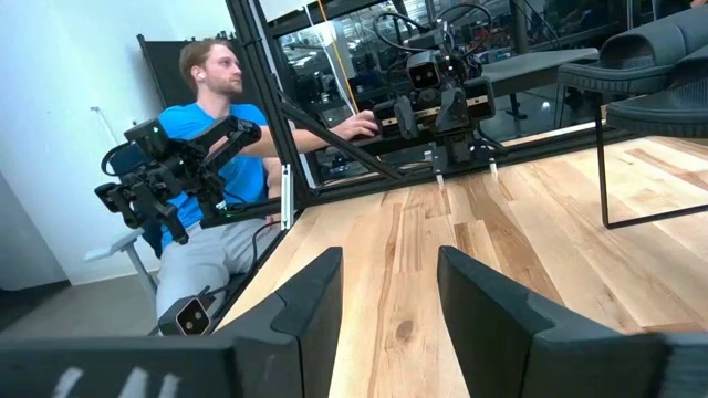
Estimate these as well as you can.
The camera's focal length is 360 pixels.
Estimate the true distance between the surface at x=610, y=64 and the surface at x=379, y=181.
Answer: 50.5 cm
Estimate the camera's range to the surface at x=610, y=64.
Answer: 32.3 cm
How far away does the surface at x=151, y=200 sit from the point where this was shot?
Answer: 64.3 cm
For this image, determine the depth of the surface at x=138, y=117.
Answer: 273.0 cm
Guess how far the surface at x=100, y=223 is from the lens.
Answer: 288.0 cm
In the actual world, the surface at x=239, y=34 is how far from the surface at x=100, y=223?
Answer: 292.5 cm
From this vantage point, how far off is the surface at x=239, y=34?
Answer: 70.5 cm
